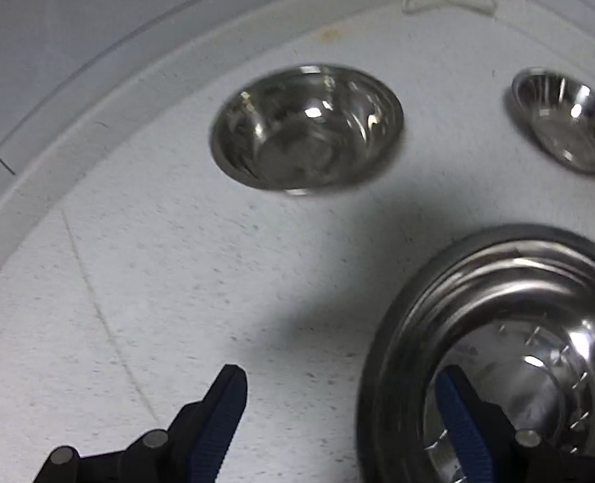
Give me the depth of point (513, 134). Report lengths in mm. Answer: Estimated at 243 mm.
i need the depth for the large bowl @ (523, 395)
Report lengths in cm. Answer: Around 14.8 cm.
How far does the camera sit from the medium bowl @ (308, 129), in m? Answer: It's roughly 0.256 m from the lens.
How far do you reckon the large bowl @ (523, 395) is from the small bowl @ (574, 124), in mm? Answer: I get 256 mm.
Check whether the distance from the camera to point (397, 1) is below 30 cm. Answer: no
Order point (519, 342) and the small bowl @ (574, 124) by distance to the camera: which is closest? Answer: Should be point (519, 342).
